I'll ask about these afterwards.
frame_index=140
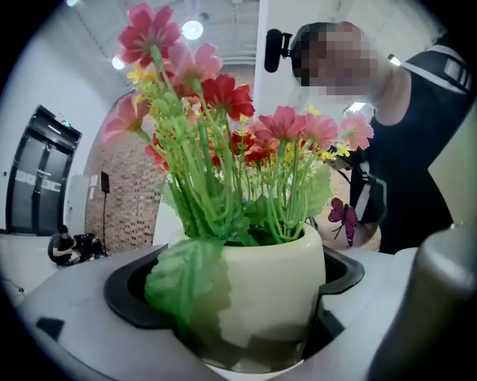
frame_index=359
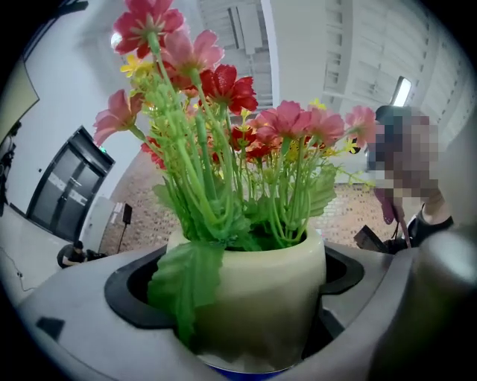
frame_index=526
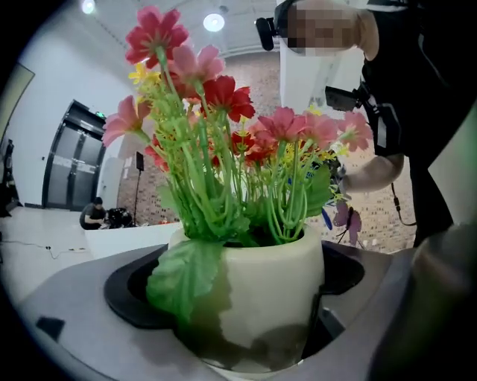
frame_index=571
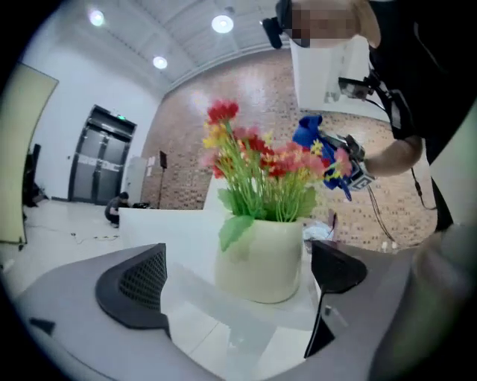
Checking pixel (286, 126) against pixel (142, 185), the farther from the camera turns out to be pixel (142, 185).
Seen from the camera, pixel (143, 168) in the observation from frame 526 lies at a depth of 2.00 metres.
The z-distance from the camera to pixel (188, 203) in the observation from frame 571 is 2.12 metres.
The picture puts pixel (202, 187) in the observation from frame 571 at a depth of 2.04 metres.
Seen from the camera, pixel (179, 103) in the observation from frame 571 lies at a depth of 2.97 metres.
